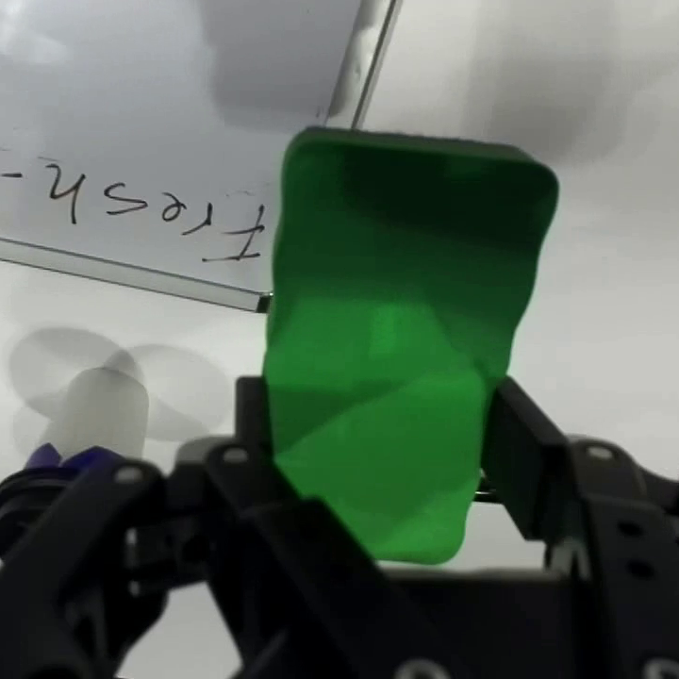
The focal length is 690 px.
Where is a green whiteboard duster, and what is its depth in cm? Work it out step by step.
Pixel: (417, 215)
Endpoints: (267, 332), (509, 359)
Span in the image = sqrt((509 - 267)^2 + (359 - 332)^2) = 244 px
True span: about 5.4 cm
Distance from the camera = focal length * true span / span in the image = 690 * 5.4 / 244 = 15.3 cm
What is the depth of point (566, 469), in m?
0.12
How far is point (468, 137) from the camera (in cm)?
30.4
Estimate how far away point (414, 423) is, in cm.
15.7
